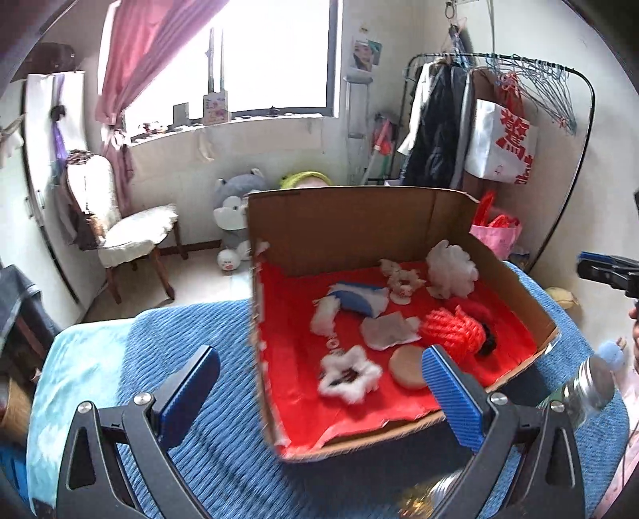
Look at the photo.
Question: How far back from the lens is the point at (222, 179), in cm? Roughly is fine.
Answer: About 145 centimetres

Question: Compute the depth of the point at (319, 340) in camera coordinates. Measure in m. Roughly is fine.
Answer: About 0.29 metres

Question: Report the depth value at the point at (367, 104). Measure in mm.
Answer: About 1321 millimetres

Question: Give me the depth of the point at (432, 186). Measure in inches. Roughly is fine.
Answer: About 35 inches

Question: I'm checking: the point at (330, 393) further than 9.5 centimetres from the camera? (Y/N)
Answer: Y

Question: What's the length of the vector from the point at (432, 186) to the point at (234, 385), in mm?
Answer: About 996 millimetres

